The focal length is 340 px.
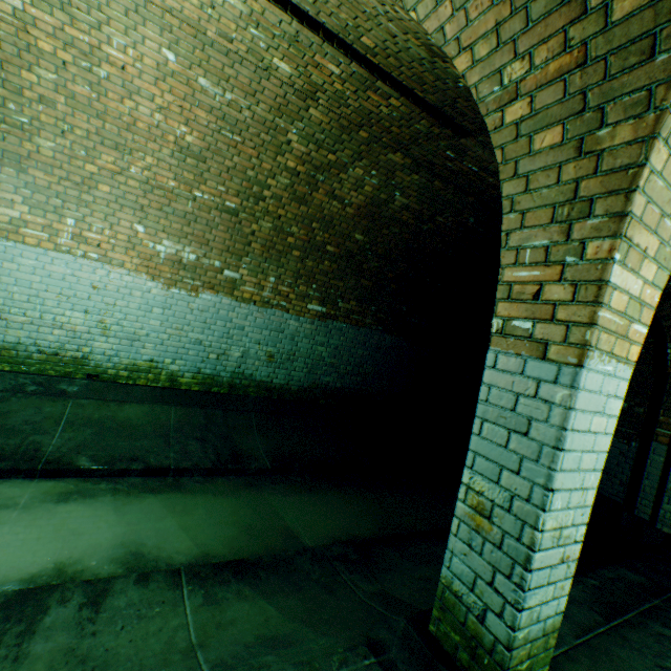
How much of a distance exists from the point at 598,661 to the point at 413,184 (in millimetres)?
5508

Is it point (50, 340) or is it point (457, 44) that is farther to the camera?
point (50, 340)

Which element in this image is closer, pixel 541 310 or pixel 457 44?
pixel 541 310

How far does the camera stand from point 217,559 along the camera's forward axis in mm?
2949

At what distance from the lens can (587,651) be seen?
7.39 feet

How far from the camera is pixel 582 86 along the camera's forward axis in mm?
1470

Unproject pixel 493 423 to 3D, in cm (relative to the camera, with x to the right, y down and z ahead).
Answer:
(82, 45, 174)

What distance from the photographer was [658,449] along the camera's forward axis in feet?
15.6

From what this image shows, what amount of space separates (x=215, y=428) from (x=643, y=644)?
16.4 feet

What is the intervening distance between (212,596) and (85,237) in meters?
4.58

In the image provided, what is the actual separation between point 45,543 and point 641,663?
4440mm

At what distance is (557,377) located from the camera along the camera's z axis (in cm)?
151

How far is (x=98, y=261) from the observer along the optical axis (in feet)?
15.2

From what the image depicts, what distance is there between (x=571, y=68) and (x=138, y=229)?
507 centimetres

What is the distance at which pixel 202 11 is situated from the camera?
9.98 feet

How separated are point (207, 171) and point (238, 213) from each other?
70 centimetres

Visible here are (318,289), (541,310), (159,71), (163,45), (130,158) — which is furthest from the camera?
(318,289)

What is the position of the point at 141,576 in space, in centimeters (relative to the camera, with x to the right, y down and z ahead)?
(-142, 176, 245)

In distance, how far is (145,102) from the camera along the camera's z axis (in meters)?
4.03

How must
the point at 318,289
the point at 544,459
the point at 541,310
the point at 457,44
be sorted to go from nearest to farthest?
the point at 544,459
the point at 541,310
the point at 457,44
the point at 318,289

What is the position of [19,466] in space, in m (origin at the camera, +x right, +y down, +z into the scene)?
(-3.21, 1.33, 3.41)

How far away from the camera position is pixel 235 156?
184 inches

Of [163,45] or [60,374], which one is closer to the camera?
[163,45]
